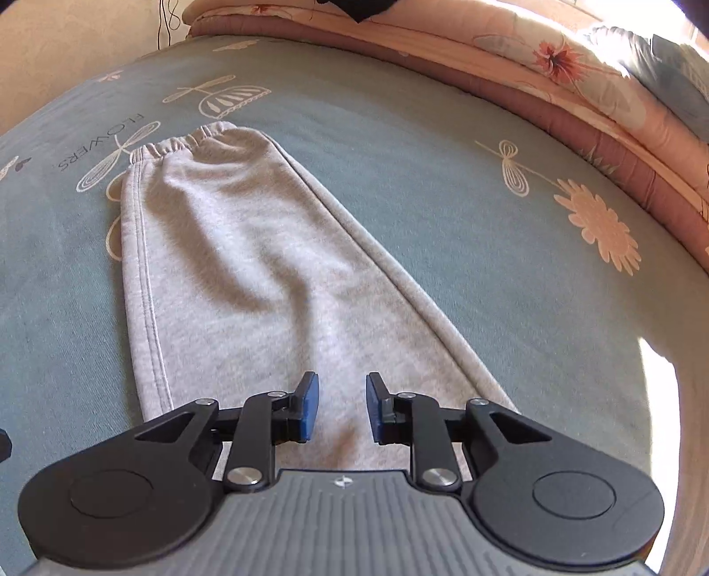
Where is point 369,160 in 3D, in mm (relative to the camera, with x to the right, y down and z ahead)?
(26, -139, 298)

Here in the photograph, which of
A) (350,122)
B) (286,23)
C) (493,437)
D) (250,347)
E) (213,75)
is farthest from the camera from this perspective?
(286,23)

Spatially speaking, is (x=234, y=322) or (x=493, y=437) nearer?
(x=493, y=437)

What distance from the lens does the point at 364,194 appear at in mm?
266

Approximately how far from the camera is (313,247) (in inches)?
8.80

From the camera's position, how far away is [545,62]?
1.125 ft

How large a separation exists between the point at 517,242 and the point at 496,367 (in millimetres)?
128

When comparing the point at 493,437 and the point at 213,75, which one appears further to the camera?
the point at 213,75

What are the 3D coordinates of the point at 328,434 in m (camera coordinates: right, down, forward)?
(-0.007, 0.065, 0.156)

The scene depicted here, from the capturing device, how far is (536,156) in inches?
14.37

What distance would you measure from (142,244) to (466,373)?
0.241 metres

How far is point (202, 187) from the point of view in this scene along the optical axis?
0.827 ft

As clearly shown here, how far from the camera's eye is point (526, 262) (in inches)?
9.66

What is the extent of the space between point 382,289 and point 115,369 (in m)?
0.176

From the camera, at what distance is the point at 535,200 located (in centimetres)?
30.0

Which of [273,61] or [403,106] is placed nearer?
[403,106]

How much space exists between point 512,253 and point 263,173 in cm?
21.9

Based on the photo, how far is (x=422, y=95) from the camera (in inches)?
16.84

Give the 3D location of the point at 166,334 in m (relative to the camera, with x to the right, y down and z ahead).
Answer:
(-0.105, 0.018, 0.178)

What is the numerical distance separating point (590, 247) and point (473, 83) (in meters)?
0.372

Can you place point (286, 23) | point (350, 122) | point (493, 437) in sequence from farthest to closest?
point (286, 23), point (350, 122), point (493, 437)

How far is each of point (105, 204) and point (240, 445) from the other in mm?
295

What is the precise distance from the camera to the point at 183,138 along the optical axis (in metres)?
0.282
